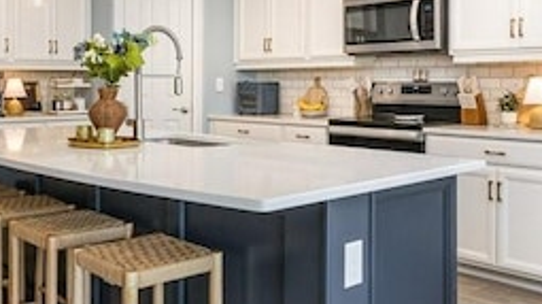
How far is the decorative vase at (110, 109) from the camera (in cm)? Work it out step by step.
Edge pixels: (110, 85), (110, 129)
Physical size ~ 19.6 cm
Size in pixels = 129 - 85 = 44 px
Focal length ~ 650 px
Depth = focal length * physical size / size in pixels = 650 * 19.6 / 44 = 289.5 cm
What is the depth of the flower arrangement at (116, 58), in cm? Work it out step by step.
Edge pixels: (73, 49), (147, 49)
Physical size ~ 32.5 cm
Size in pixels = 147 - 73 = 74 px
Depth = focal length * physical size / size in pixels = 650 * 32.5 / 74 = 285.5 cm
